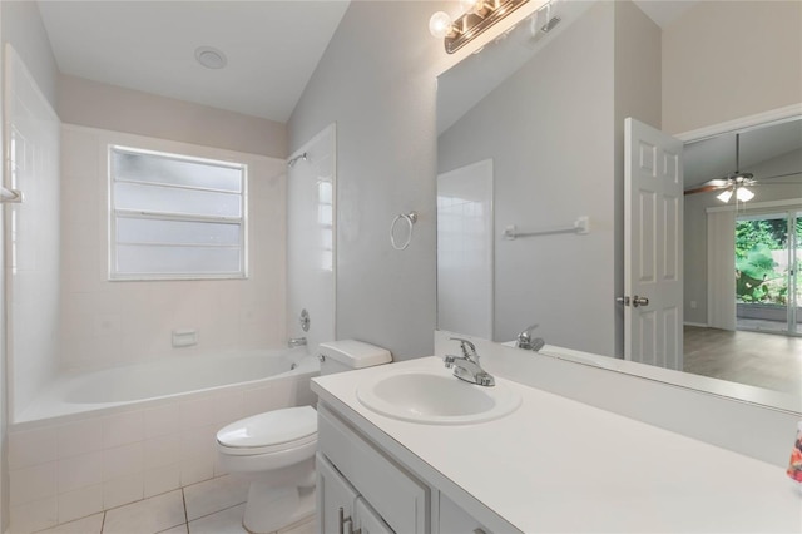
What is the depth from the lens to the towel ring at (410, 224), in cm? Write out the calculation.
Edge pixels: (411, 211), (400, 250)
Real span across the view ≈ 19.9 cm
Span in the image = √((411 − 400)² + (250 − 211)²) = 41 px
Focal length ≈ 370 px
Depth = focal length × real span / span in the image = 370 × 19.9 / 41 = 179.6 cm
